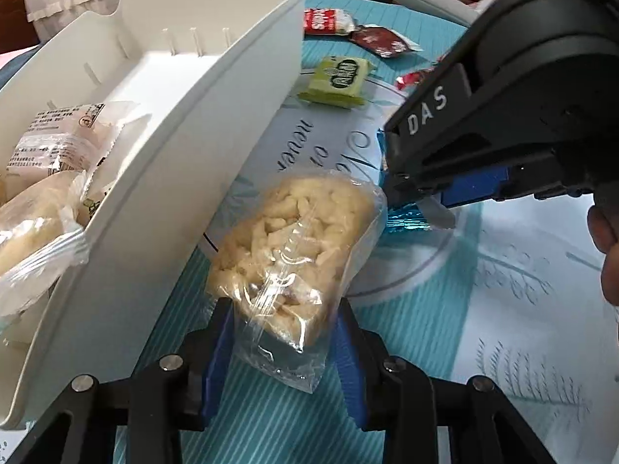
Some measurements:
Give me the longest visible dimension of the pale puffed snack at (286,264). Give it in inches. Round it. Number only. 4
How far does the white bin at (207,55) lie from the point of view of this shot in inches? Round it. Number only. 10
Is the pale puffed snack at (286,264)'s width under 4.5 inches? Yes.
